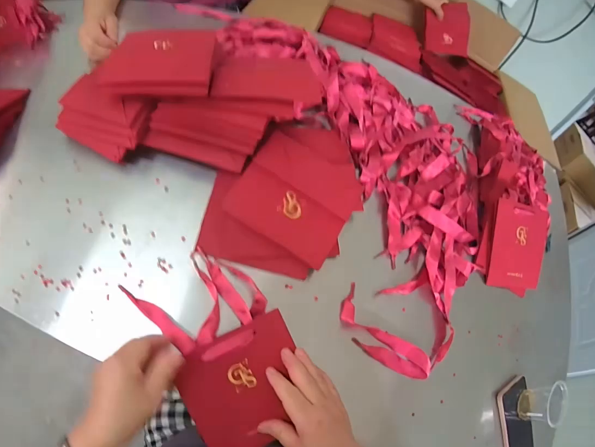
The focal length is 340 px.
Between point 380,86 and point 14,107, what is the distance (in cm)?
65.1

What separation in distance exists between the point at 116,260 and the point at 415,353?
15.86 inches

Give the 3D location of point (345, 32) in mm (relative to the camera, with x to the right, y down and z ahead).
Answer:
(158, -528, 816)

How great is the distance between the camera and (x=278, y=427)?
31.3cm

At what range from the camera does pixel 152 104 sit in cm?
38.4

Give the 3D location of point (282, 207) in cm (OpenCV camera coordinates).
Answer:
(-1.8, -1.9, 40.8)

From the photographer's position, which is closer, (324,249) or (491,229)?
(324,249)

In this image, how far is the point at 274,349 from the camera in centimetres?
35.2

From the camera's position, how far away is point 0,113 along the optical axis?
1.212 feet

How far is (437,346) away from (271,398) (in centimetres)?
24.8

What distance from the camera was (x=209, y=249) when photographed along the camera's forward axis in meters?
0.388

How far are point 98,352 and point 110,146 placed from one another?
269 mm

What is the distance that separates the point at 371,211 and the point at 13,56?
0.795 m

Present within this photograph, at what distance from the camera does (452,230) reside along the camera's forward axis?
458mm

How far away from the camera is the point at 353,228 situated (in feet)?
1.539

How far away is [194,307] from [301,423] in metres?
0.176

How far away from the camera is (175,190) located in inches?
16.30

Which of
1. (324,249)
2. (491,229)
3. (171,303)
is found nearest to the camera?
(171,303)

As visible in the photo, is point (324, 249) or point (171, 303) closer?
point (171, 303)

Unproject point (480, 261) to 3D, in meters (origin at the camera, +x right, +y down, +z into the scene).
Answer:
(0.307, 0.051, 0.492)

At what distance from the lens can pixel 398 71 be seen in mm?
778

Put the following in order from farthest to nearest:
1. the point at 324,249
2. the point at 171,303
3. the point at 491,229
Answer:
the point at 491,229, the point at 324,249, the point at 171,303
